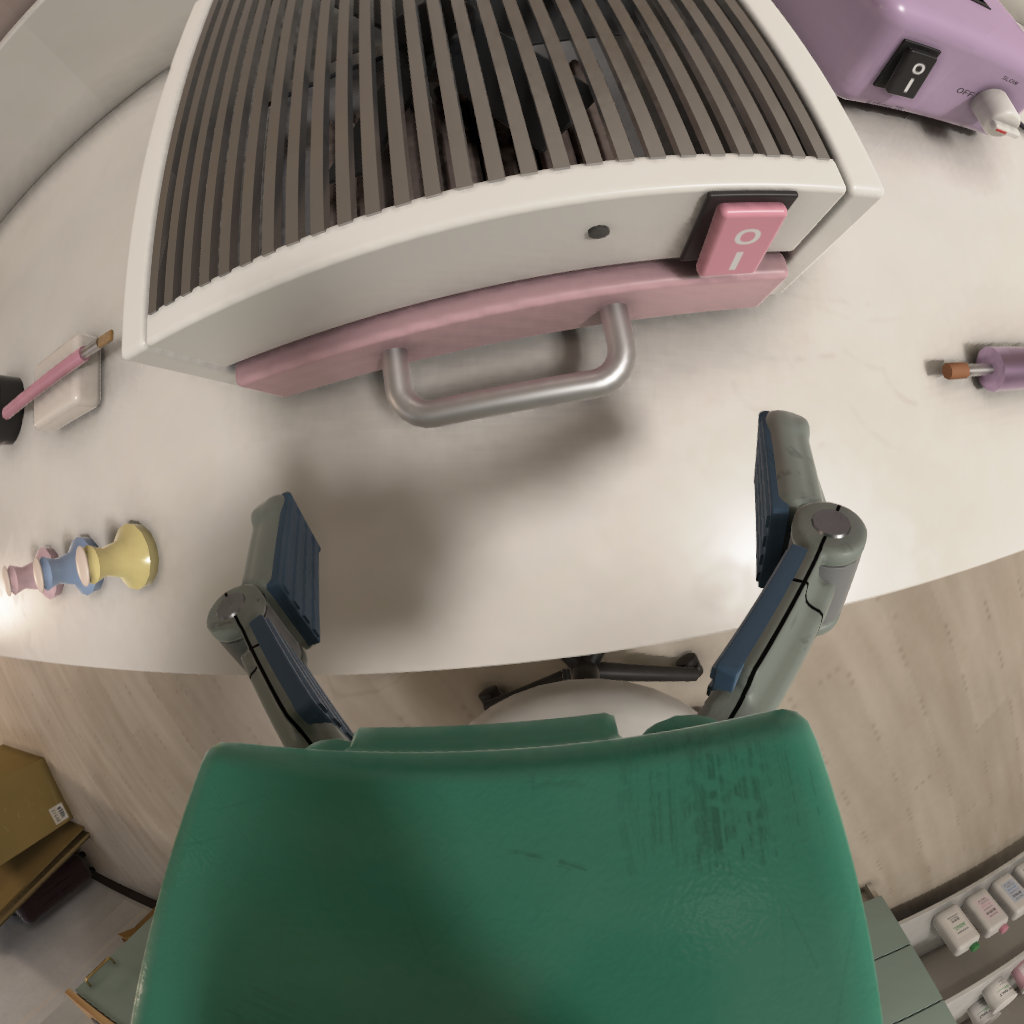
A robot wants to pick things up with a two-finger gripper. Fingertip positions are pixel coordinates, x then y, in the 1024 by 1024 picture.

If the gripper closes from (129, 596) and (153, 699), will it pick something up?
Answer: No

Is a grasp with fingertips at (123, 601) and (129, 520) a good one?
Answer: Yes

